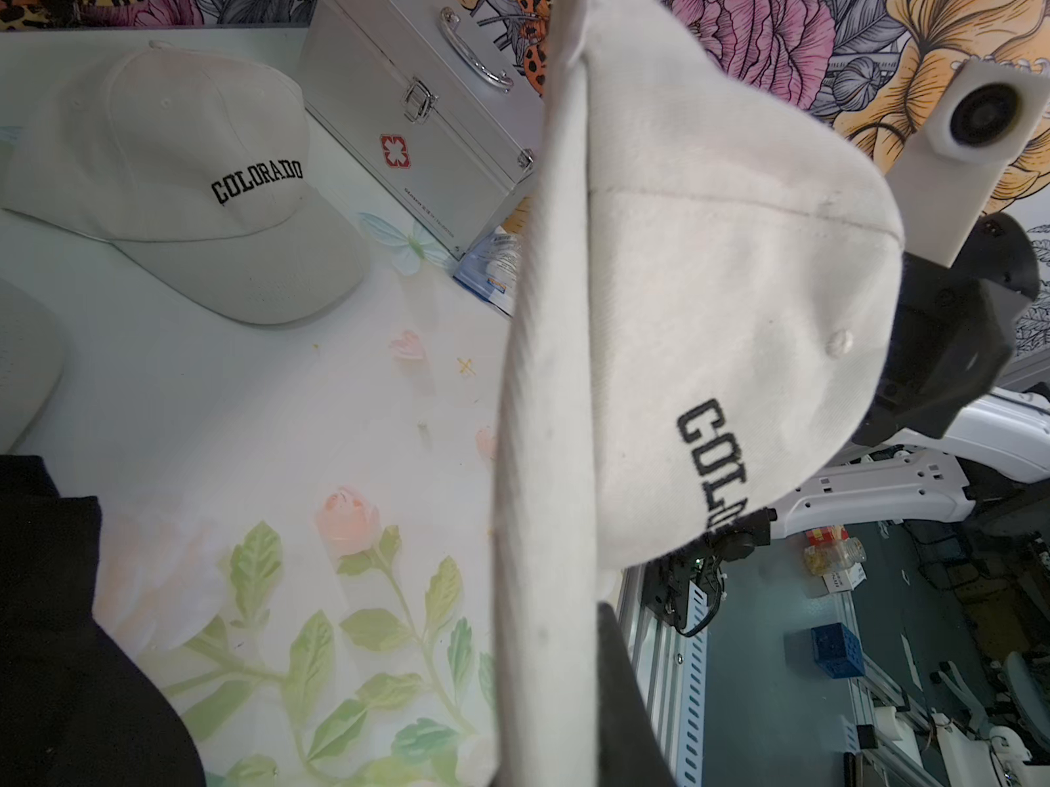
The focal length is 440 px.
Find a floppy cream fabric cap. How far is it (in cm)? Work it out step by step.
Position in the image: (161, 154)
Edges: (157, 276), (262, 65)
Apparent span = √((262 − 157)² + (276 − 65)²) = 236 px
Actual span ≈ 19.2 cm
Distance from the camera = focal length × actual span ÷ apparent span = 440 × 19.2 ÷ 236 = 35.8 cm
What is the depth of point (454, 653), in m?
0.358
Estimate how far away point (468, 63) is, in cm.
48.4
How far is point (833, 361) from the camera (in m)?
0.137
